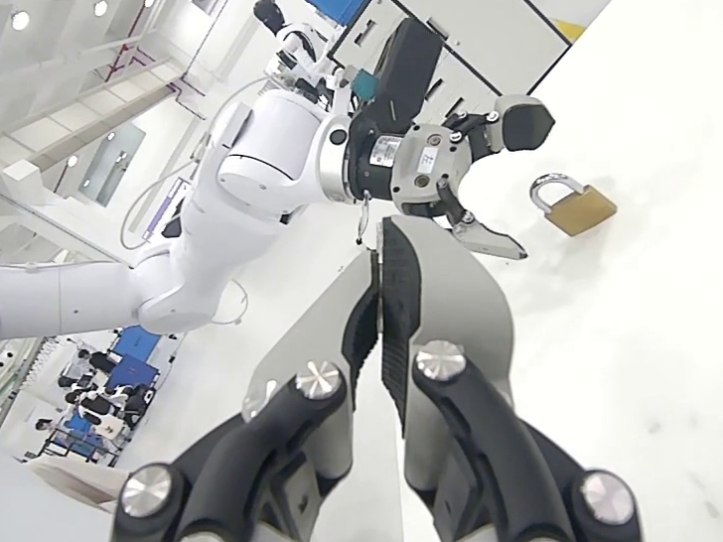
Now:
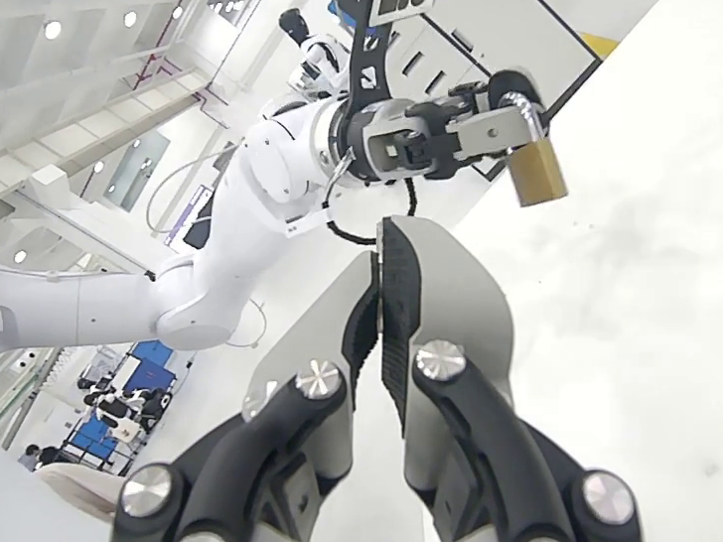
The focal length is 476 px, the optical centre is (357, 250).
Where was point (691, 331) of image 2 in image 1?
[640, 304]
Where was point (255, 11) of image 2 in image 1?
out of view
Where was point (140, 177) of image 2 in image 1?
[115, 170]
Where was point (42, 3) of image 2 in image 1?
out of view
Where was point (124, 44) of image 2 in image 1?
[95, 34]
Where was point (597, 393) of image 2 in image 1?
[557, 365]
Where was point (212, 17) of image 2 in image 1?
[185, 5]
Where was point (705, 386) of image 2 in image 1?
[651, 354]
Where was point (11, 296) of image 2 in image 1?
out of view
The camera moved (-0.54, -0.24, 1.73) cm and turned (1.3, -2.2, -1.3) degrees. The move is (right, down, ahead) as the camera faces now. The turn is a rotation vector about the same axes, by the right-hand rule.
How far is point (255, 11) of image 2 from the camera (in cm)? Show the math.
In image 1: out of view, so can't triangulate
Depth by eye ≈ 587.1 cm
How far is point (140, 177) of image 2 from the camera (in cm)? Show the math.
In image 1: (115, 170)
Lens distortion: small
Without the rotation = (115, 170) rotated by (-1.3, 2.2, 1.3) degrees = (140, 177)
Parallax in x = 140 − 140 = 0 px, too small to triangulate
Depth by eye ≈ 591.5 cm
